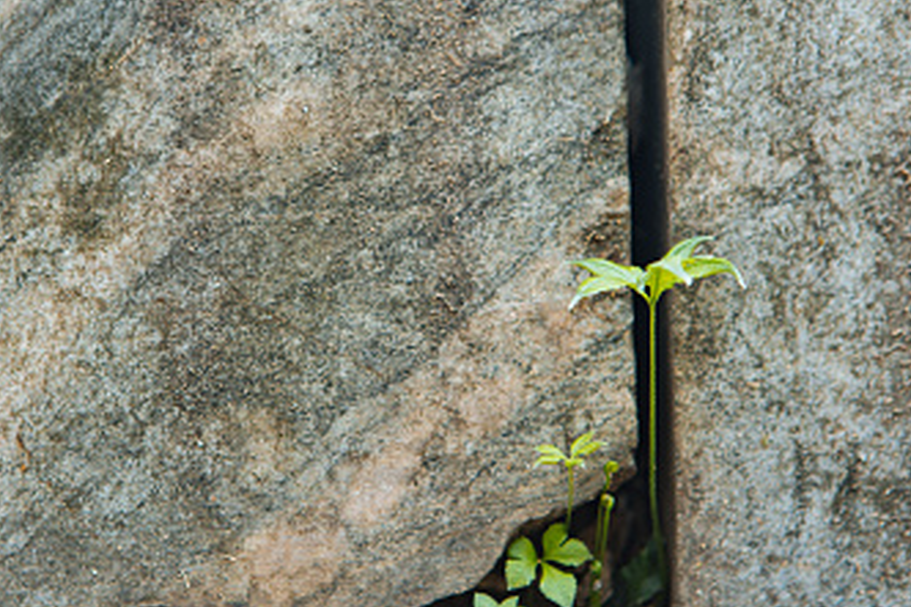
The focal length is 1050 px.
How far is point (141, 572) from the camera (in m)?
0.405
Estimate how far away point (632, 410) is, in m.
0.403
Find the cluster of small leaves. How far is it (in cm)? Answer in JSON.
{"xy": [563, 589], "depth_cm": 38.9}
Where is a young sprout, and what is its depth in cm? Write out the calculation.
Position in the image: (651, 295)
Endpoints: (654, 262), (659, 550)
Span in the image = √((659 − 654)² + (550 − 262)²) = 288 px
Actual span ≈ 10.3 cm
Distance = focal length × actual span / span in the image = 1050 × 10.3 / 288 = 37.6 cm
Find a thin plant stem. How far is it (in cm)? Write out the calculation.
Position in the image: (654, 421)
Endpoints: (654, 298), (659, 553)
Span in the image = √((659 − 654)² + (553 − 298)²) = 255 px
Actual span ≈ 10.0 cm
Distance = focal length × actual span / span in the image = 1050 × 10.0 / 255 = 41.2 cm
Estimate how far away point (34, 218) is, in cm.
39.9
